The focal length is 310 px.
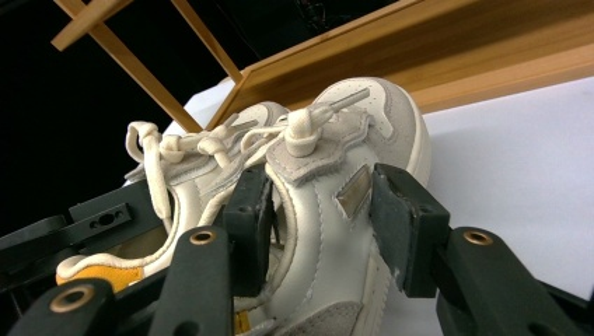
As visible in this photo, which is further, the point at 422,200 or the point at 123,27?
the point at 123,27

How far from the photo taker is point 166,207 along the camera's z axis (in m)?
0.119

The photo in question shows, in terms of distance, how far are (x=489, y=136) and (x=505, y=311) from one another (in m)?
0.177

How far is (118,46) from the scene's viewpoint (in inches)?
13.15

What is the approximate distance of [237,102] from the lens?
0.451 m

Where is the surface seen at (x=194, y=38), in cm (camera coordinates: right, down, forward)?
(-50.9, -65.3, 151.5)

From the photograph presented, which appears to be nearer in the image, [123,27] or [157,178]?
[157,178]

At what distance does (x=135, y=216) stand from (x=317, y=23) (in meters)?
2.003

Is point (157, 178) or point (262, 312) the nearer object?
point (262, 312)

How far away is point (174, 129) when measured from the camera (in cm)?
53.8

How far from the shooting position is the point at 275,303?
8.3 centimetres

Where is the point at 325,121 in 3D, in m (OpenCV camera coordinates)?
(0.010, -0.016, 0.104)

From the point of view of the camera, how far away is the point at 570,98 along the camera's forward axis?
0.601 ft

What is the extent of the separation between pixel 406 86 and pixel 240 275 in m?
0.243

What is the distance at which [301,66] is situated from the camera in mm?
419

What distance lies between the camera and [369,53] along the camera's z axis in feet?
1.125
